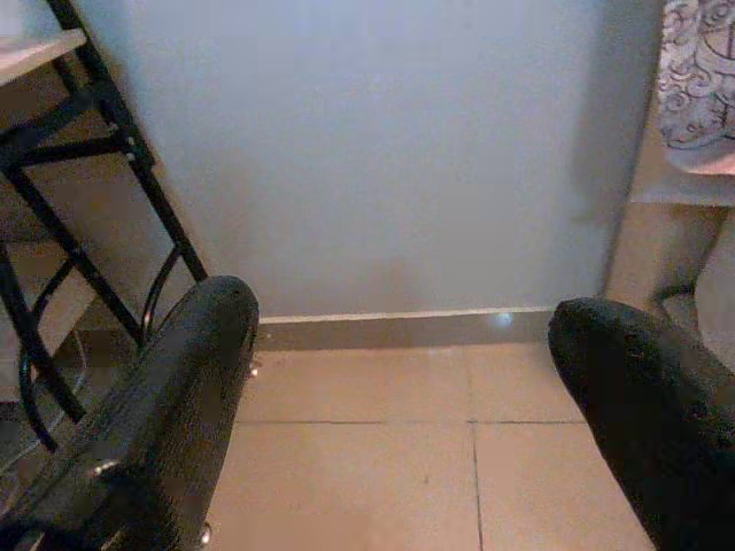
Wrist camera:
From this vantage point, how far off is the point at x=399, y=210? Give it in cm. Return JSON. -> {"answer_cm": 76}
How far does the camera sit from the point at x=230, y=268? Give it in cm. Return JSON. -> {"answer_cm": 89}
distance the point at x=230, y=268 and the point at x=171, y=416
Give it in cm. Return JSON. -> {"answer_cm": 86}
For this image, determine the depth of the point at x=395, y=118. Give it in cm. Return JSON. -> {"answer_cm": 66}
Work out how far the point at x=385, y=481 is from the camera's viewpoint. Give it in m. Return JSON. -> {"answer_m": 0.79}
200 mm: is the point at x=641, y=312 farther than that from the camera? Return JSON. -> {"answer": false}
